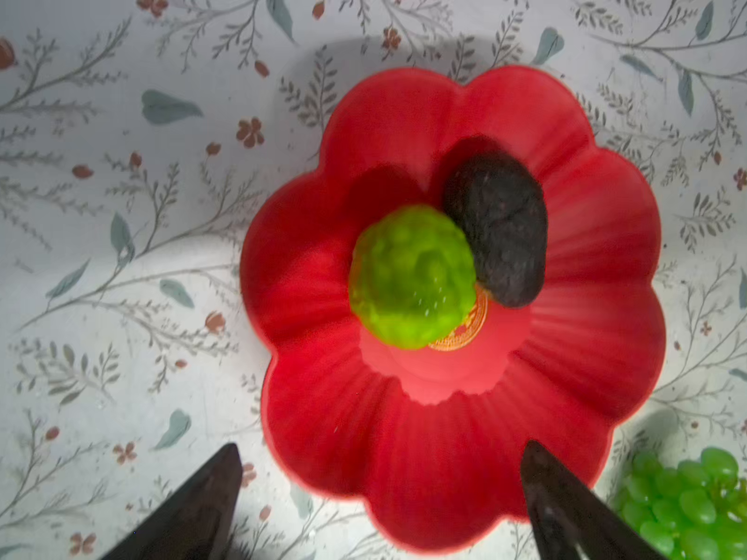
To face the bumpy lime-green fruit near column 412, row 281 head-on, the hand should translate 1.6 cm to the right and 2.3 cm up.
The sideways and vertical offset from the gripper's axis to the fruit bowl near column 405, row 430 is 1.9 cm to the right and 8.9 cm down.
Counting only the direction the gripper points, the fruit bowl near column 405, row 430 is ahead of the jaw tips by 8.3 cm.
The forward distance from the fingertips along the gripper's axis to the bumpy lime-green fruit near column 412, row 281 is 6.6 cm.
